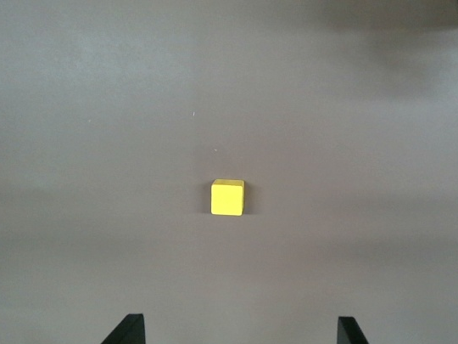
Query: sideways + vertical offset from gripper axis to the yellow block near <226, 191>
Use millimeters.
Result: It's 47 mm left and 39 mm up.
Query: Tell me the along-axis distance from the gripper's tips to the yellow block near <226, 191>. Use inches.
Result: Approximately 14.4 in.
